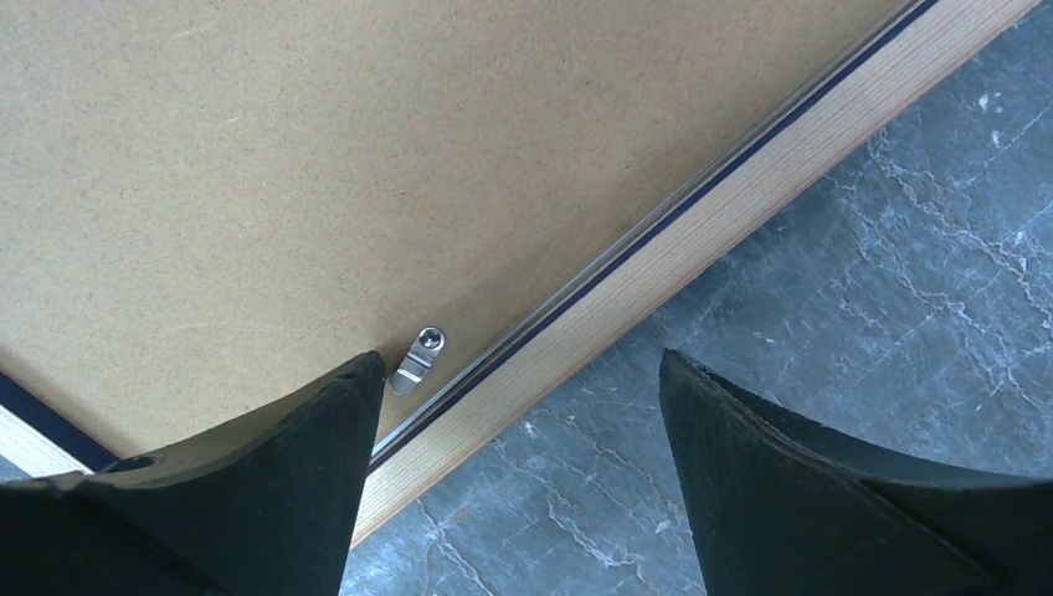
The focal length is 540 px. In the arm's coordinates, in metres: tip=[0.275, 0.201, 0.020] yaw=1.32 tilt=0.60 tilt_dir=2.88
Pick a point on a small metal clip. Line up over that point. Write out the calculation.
Small metal clip: pixel (426, 348)
Going straight down, the gripper lands at: (519, 361)
Gap right in the image ≈ -0.026 m
Gap up in the image ≈ 0.003 m
Image right, in the arm's axes = (cos(yaw), sin(yaw)) = (cos(1.32), sin(1.32)) = (0.248, 0.969)
Image up, in the arm's axes = (-sin(yaw), cos(yaw)) = (-0.969, 0.248)
Move = gap right · image right + gap up · image up = -0.026 · (0.248, 0.969) + 0.003 · (-0.969, 0.248) = (-0.009, -0.024) m
Target = tip + move = (0.275, 0.201) + (-0.009, -0.024) = (0.266, 0.177) m
Length of the move = √((-0.009)² + (-0.024)²) = 0.026 m
Lined up already (within 0.02 m)? 0.026 ≥ 0.02, so no
